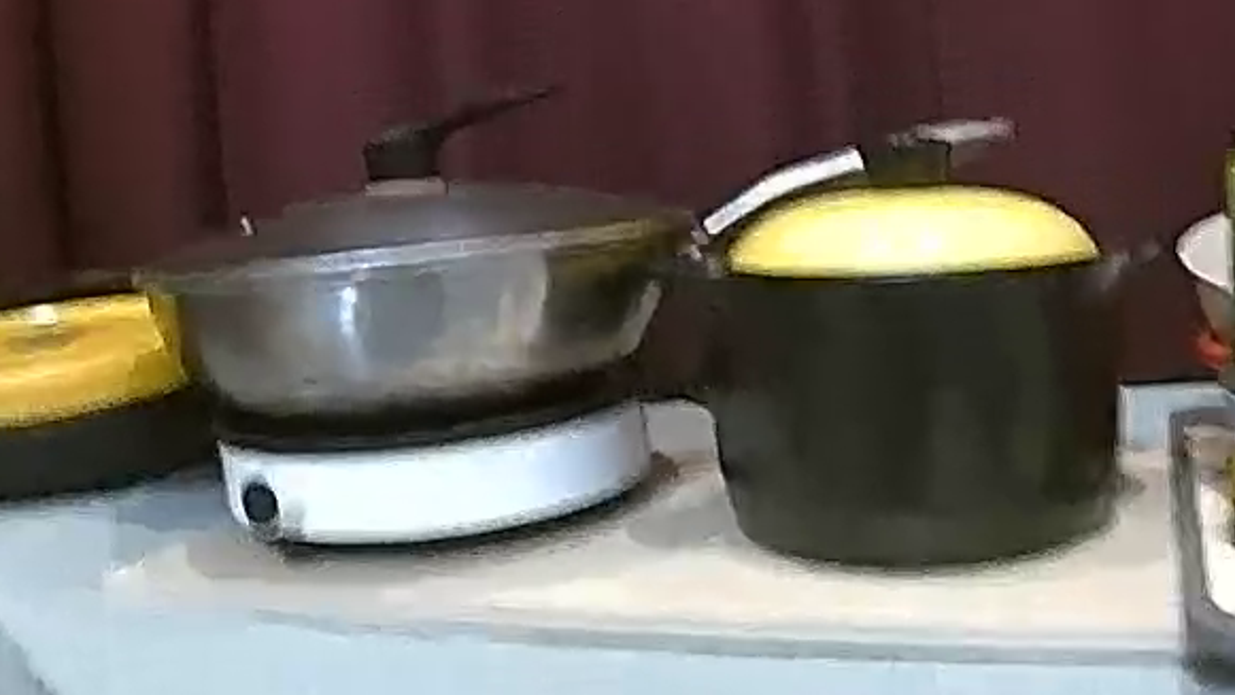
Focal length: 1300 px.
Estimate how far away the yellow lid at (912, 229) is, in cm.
64.6
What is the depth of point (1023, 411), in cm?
60.3
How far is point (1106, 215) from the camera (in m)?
0.90
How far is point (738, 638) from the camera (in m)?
0.58
